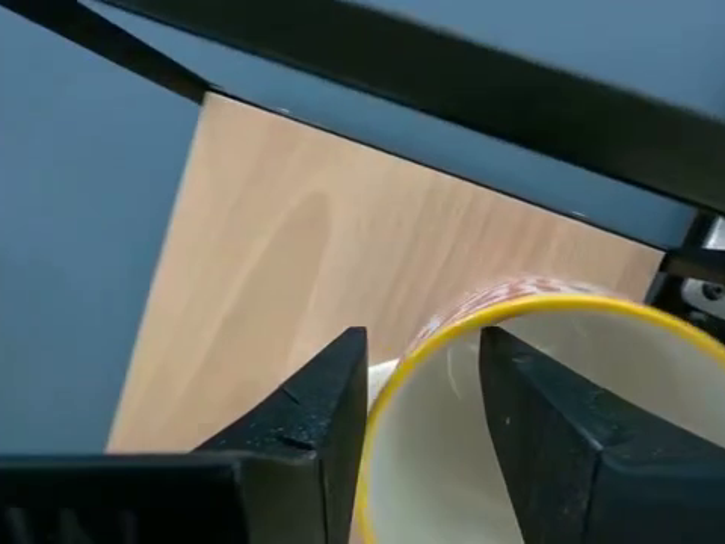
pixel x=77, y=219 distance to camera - 10.3 inches
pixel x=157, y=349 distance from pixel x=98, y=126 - 4.8 inches
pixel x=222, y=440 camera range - 2.5 inches
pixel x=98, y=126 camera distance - 10.0 inches
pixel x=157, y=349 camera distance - 8.5 inches
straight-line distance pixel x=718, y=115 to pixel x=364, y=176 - 6.7 inches
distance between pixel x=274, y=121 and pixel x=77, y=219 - 5.2 inches
